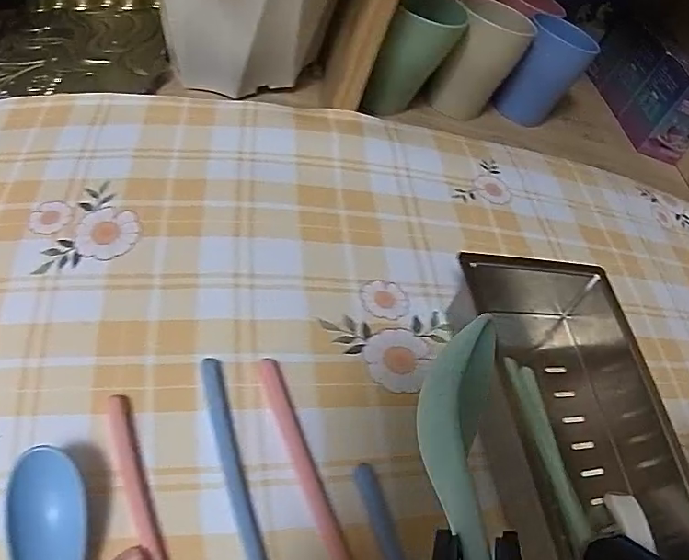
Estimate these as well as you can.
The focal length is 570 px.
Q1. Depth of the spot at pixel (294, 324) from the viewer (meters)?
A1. 0.282

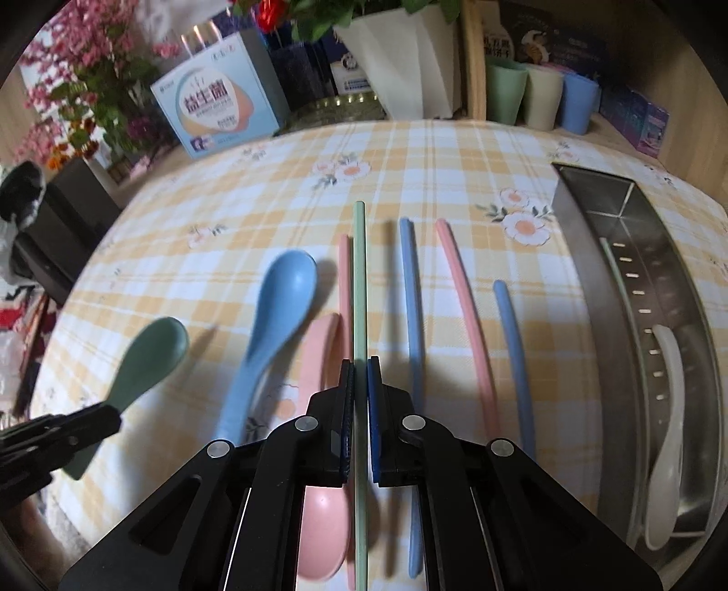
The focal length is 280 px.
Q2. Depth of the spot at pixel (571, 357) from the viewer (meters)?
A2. 0.127

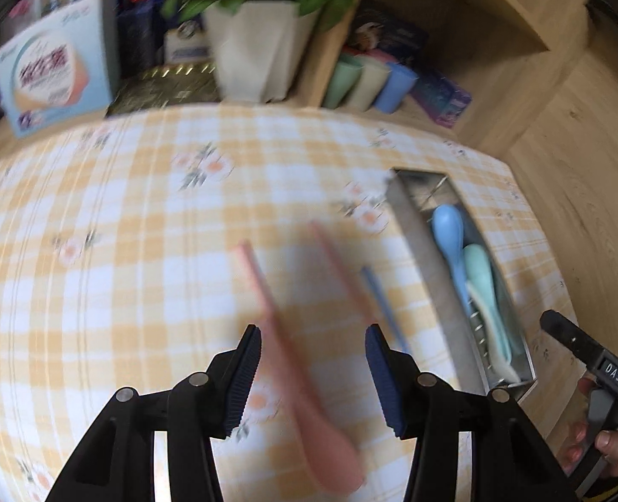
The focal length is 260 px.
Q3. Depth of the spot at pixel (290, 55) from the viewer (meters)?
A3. 0.303

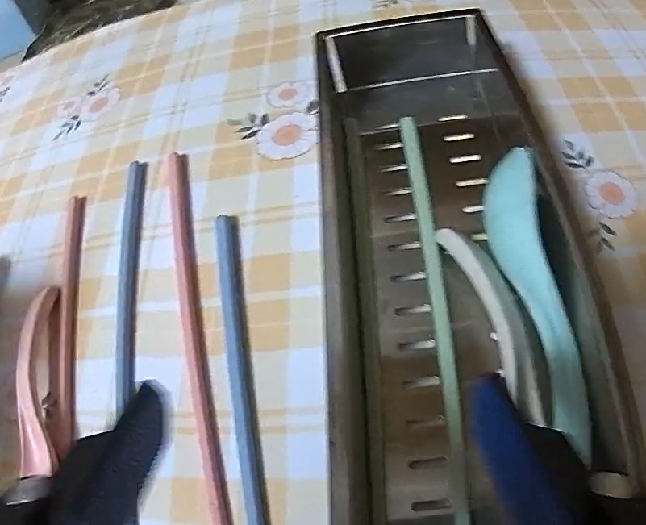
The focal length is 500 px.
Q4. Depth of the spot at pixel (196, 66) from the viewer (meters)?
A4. 0.341

